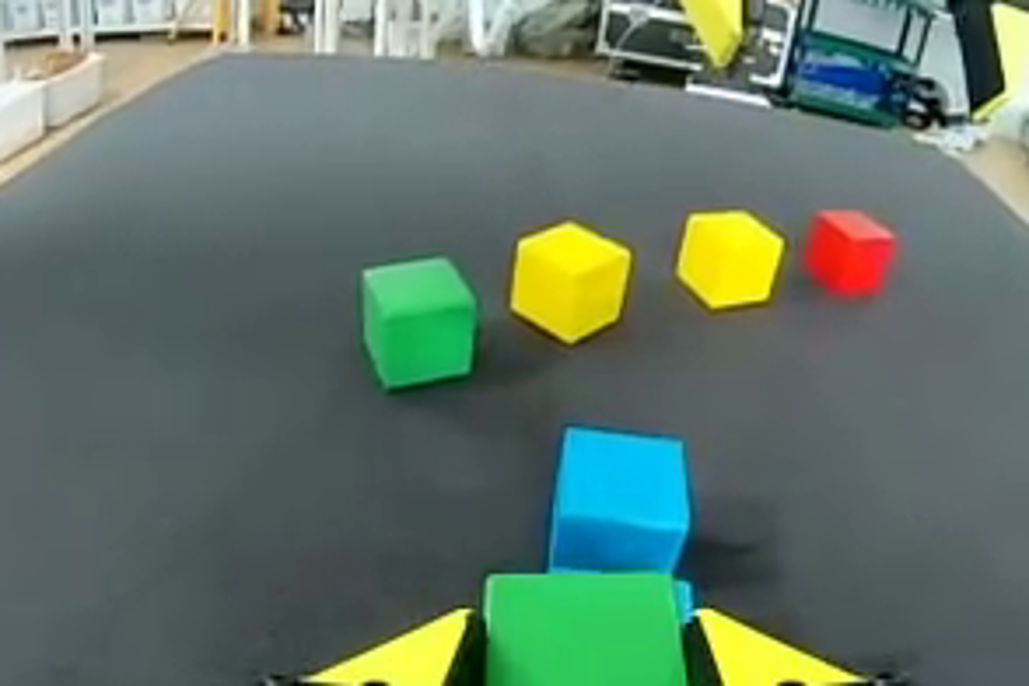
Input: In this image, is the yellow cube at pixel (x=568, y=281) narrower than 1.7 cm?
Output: No
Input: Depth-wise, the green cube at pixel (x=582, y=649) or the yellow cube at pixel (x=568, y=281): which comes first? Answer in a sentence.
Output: The green cube is nearer the lens.
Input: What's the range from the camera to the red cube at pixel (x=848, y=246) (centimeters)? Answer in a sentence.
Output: It's 32.8 cm away.
